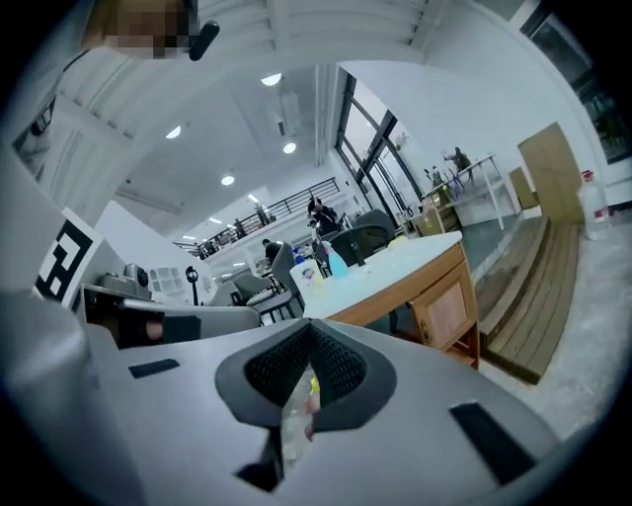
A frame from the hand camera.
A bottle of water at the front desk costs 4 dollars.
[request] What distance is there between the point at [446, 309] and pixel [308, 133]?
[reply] 6.52 meters
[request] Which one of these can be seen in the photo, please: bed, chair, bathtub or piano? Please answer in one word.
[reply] Chair
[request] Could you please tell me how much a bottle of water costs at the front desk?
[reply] 4 dollars
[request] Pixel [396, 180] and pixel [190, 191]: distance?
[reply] 7.46 meters
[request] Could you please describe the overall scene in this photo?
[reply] This is a wide-angle view inside a bright indoor space with white walls, a high ceiling with round lights, and tall windows. A white-topped table with a wooden cabinet stands near the middle, with dark chairs and people behind it. Curved wooden steps are on the right, and a gripper with black textured fingers is in the foreground.
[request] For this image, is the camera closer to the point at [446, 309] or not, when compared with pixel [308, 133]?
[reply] yes
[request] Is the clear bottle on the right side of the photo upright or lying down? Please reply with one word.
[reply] Upright
